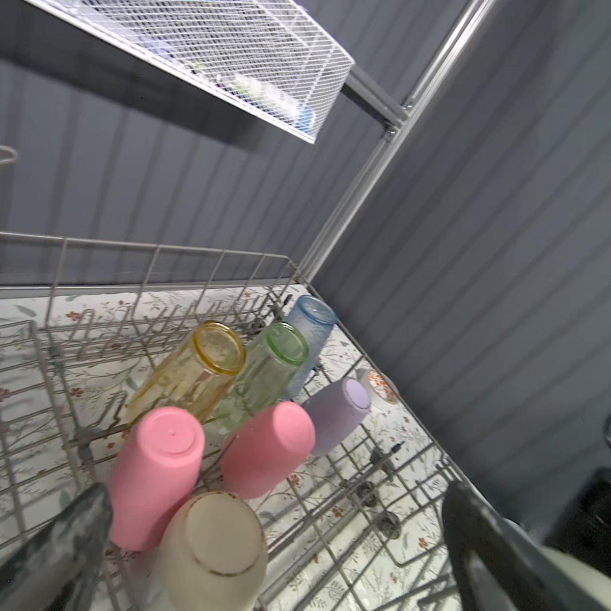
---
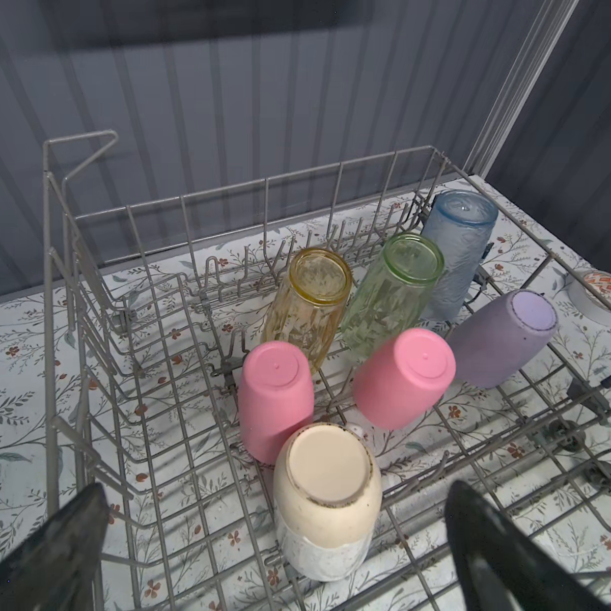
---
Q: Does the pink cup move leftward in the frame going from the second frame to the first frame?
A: yes
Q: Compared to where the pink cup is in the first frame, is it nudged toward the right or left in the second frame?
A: right
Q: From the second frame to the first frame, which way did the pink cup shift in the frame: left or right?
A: left
